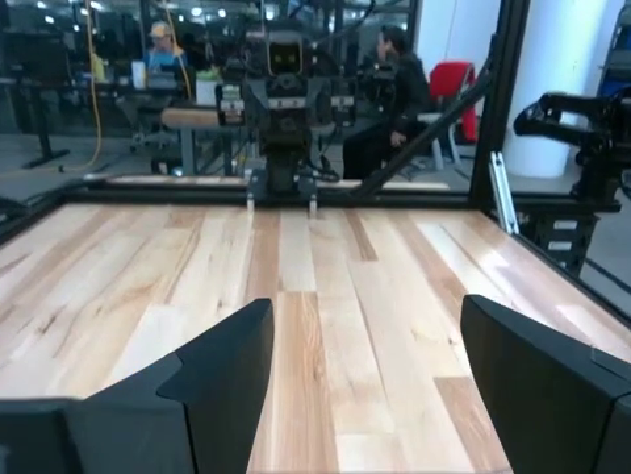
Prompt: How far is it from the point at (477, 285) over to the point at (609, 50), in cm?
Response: about 405.2 centimetres

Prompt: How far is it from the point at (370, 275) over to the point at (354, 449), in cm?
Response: about 26.0 centimetres

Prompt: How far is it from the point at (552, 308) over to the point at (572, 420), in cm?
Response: about 46.3 centimetres

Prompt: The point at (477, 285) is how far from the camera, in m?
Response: about 0.510 metres

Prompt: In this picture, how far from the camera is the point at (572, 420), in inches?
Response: about 2.5 inches

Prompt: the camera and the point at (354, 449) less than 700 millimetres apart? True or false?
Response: true

